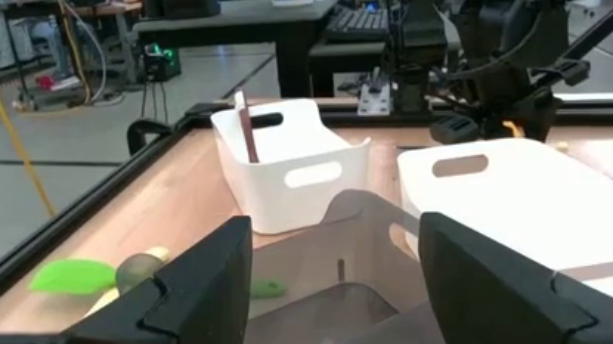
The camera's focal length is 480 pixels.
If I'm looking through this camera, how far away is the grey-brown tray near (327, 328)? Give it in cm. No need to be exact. 36 cm
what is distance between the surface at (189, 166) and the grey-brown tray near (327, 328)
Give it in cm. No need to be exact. 37 cm
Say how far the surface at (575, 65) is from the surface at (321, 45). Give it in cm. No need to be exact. 64 cm
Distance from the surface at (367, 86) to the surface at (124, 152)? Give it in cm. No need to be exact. 266 cm
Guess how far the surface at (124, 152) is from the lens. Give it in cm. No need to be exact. 319 cm
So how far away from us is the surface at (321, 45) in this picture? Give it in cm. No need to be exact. 110 cm
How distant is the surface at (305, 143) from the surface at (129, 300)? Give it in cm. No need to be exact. 57 cm
